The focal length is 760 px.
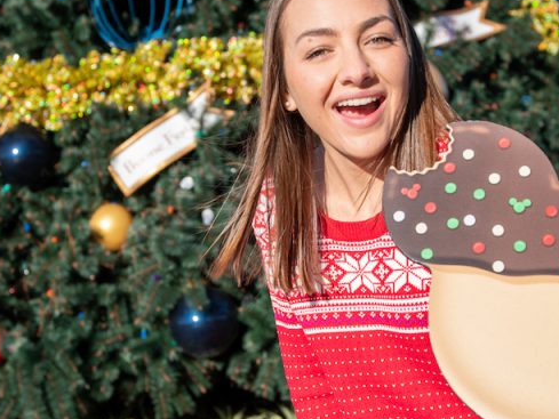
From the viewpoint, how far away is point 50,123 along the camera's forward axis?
432 cm

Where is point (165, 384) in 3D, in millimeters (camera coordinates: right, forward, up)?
(-613, 4069, -940)

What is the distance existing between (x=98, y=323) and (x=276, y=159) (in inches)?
117

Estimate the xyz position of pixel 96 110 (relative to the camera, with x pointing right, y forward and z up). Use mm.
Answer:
(-1006, 4215, 546)

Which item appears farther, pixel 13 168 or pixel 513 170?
pixel 13 168

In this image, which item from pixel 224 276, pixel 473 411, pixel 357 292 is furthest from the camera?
pixel 224 276

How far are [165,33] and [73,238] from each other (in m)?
1.27

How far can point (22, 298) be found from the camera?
171 inches

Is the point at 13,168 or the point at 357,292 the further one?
the point at 13,168

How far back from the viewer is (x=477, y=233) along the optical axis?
1141mm

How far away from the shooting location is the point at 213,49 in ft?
13.4

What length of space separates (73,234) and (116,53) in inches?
40.8

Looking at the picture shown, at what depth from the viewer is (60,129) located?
14.2 ft

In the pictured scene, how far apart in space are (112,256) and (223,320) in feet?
2.52

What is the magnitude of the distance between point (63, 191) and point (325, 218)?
3.23 m

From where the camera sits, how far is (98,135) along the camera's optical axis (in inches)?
166

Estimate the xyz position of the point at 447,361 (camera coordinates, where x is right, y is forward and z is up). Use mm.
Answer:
(250, 1120, -226)

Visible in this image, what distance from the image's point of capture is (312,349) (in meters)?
1.44

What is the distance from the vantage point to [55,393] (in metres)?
4.05

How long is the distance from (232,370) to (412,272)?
2.97 m

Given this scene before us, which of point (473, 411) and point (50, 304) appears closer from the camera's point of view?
point (473, 411)

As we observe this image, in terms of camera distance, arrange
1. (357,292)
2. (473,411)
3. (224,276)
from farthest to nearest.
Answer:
1. (224,276)
2. (357,292)
3. (473,411)

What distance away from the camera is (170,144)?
162 inches
